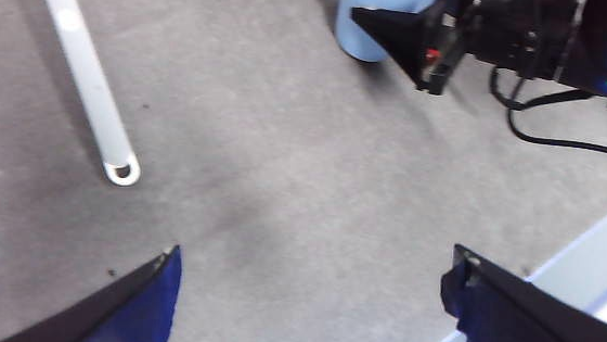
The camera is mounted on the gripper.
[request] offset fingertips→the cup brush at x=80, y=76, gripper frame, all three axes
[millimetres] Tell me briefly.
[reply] Roughly 160 millimetres left, 9 millimetres up and 220 millimetres forward.
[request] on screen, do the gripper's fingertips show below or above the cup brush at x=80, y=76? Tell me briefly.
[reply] The gripper's fingertips appear below the cup brush at x=80, y=76 in the picture.
